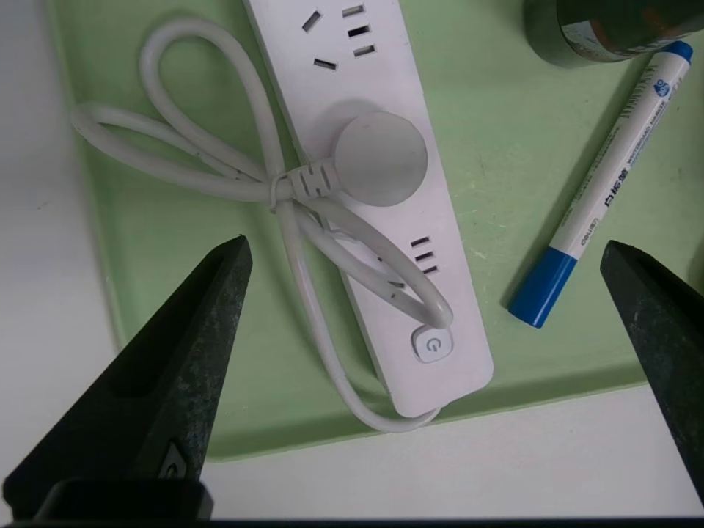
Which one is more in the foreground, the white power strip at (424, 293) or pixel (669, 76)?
white power strip at (424, 293)

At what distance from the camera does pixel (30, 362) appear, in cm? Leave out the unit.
20.5

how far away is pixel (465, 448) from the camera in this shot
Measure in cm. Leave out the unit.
25.5

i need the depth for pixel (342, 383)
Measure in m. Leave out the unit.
0.196

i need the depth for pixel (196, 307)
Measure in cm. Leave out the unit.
9.6

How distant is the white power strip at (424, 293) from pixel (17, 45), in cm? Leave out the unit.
16.8

